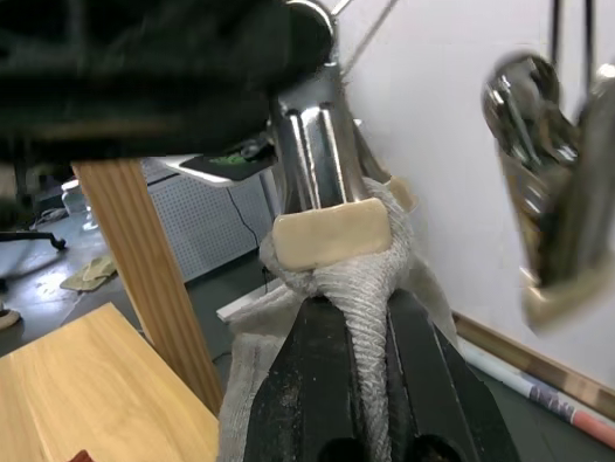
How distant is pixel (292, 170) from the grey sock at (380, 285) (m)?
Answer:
0.030
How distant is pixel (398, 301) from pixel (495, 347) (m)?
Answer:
1.133
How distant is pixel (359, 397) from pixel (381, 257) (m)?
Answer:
0.028
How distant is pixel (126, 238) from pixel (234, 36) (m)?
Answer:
0.303
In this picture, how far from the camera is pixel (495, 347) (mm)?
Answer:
1087
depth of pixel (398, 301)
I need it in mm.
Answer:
79
